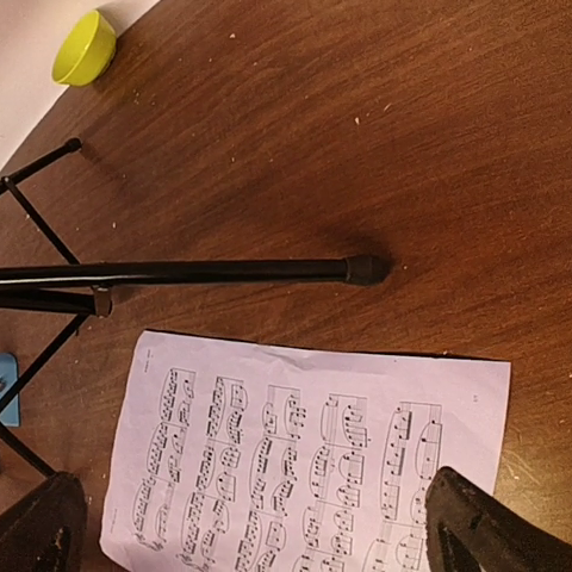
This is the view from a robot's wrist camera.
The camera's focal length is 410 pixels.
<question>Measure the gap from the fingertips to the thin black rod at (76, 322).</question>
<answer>31.0 centimetres</answer>
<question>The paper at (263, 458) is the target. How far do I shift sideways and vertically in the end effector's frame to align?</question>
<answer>right by 0.9 centimetres, down by 13.4 centimetres</answer>
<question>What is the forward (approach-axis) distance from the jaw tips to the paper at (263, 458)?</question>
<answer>13.5 centimetres</answer>
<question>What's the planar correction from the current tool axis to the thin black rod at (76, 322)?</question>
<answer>left by 16.3 centimetres, down by 8.9 centimetres</answer>
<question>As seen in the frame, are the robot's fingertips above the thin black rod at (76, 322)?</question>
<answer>no</answer>
